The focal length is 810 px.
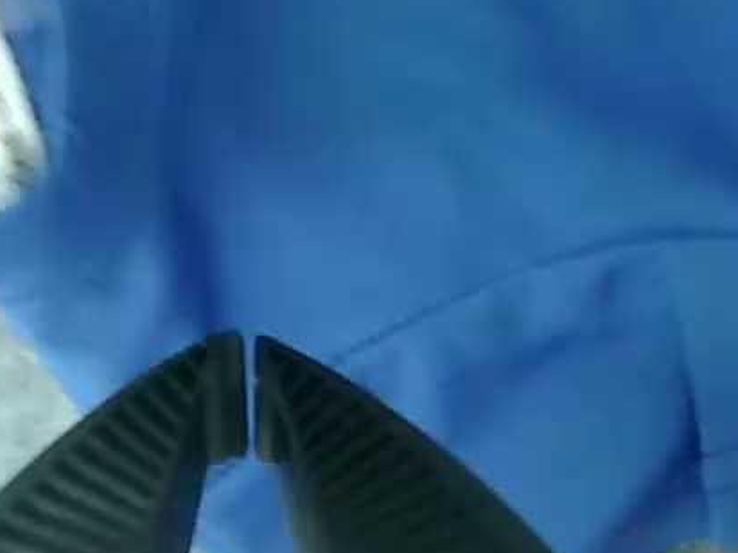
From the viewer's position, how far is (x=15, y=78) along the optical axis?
0.495ft

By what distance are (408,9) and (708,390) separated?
102 millimetres

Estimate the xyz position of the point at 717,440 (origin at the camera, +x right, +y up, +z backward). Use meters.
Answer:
(0.074, -0.035, -0.185)

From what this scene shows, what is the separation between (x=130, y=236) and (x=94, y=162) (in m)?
0.02

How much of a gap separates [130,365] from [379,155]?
0.07 metres

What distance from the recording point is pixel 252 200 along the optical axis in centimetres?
16.3

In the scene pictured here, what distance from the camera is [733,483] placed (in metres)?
0.19

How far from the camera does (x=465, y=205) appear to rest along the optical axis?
0.16m

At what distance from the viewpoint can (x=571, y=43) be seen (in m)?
0.16

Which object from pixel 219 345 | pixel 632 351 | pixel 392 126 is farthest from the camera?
pixel 632 351

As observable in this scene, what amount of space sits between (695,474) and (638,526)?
0.66 inches

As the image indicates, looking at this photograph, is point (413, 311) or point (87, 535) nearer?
point (87, 535)

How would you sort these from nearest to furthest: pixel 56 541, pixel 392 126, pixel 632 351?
pixel 56 541
pixel 392 126
pixel 632 351

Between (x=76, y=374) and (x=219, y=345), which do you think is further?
(x=76, y=374)

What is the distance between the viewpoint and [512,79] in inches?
6.50

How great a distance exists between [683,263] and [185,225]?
10.3cm

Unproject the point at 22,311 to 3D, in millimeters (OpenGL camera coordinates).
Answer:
(-68, -7, -155)

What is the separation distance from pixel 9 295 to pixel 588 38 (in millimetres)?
125

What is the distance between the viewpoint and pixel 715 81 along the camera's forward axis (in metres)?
0.17

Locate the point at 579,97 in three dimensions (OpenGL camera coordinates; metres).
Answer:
(0.042, 0.036, -0.167)

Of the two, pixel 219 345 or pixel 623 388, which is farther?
pixel 623 388

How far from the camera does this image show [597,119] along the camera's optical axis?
0.550ft

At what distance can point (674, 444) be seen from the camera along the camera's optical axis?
0.18 metres
